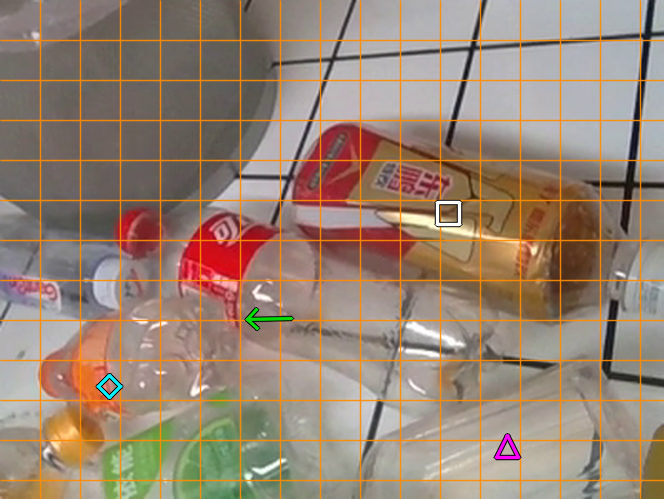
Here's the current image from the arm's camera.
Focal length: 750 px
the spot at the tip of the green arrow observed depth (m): 0.381
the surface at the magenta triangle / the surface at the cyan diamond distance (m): 0.185
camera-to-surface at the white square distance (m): 0.343
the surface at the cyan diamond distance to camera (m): 0.360
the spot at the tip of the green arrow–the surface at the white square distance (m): 0.115
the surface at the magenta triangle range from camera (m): 0.338
